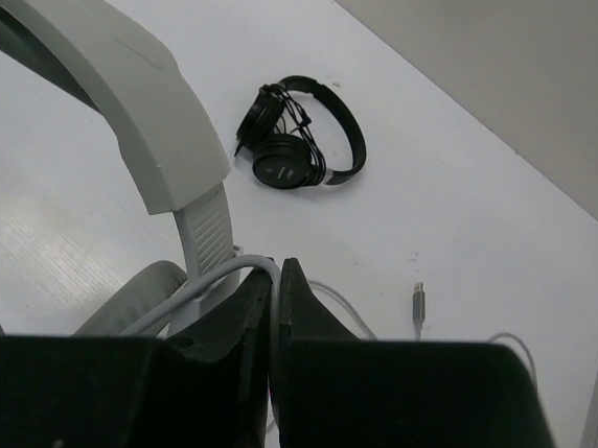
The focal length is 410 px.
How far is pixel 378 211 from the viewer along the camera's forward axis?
1.752 feet

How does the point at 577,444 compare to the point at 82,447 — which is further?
the point at 577,444

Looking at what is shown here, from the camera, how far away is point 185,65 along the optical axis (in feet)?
1.710

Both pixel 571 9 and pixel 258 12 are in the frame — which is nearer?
pixel 571 9

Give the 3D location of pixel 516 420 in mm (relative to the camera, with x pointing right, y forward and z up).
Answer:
(16, 30, -14)

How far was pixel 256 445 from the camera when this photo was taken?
0.082 meters

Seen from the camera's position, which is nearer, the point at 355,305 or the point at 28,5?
the point at 28,5

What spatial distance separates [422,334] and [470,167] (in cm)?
27.5

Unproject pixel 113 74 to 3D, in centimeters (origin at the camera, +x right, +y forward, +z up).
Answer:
(-4.8, 10.5, 3.9)

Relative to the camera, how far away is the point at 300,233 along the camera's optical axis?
0.486 metres

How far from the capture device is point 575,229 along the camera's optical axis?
2.107 ft

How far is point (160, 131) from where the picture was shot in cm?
11.8

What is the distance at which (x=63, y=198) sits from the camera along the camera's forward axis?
41.5 cm

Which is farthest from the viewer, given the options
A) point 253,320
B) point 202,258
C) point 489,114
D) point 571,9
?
point 489,114

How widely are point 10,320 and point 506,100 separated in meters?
0.678

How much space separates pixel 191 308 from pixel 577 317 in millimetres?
615

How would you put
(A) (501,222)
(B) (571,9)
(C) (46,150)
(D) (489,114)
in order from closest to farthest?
(C) (46,150) → (B) (571,9) → (A) (501,222) → (D) (489,114)

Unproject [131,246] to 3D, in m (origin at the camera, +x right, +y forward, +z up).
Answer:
(-0.172, 0.419, -0.024)

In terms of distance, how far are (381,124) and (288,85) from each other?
0.154m

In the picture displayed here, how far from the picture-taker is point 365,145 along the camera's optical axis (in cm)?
53.7

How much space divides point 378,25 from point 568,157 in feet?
1.164

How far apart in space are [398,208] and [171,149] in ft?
1.493

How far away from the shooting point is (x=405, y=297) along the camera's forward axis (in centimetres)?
50.1
